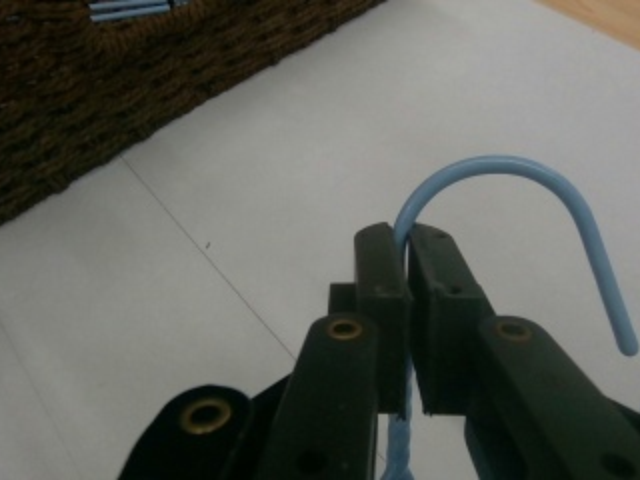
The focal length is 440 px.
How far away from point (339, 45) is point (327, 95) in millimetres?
51

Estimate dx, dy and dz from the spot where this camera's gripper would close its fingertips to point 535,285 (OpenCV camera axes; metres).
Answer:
(0.084, 0.015, 0.089)

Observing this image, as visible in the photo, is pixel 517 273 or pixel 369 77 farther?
pixel 369 77

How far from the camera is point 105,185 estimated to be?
25.7 centimetres

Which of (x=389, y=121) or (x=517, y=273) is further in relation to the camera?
(x=389, y=121)

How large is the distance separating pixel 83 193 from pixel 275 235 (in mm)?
115

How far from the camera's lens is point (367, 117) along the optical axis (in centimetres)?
26.6

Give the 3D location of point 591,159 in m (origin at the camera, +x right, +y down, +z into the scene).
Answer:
(0.155, -0.046, 0.234)

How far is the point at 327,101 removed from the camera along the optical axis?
0.904ft

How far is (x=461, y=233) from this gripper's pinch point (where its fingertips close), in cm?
12.1

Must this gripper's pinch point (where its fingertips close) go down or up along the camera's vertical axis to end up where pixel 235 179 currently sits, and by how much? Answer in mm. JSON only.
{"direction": "up", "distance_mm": 41}

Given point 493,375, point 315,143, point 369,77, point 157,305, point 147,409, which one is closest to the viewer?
point 493,375

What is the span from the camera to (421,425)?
0.176 metres

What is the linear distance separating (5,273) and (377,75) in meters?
0.239

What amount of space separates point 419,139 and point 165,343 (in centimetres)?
17.4

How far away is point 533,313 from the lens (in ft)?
0.636

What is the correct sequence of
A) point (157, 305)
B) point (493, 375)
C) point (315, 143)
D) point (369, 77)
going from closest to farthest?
point (493, 375), point (157, 305), point (315, 143), point (369, 77)

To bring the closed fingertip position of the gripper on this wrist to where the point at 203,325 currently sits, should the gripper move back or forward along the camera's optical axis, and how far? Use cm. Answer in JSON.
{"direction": "forward", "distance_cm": 9.8}

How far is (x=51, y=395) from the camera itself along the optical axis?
20.0 centimetres

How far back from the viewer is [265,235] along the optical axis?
0.230 meters

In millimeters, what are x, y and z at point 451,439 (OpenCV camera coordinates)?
(53, 81, 172)

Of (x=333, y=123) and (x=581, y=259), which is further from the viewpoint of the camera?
(x=333, y=123)

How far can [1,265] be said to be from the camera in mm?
237

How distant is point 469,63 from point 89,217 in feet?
0.822

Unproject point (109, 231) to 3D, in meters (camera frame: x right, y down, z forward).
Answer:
(-0.111, -0.005, 0.241)

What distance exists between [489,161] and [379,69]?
0.715 ft

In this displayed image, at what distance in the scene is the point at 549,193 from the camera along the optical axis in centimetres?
22.5
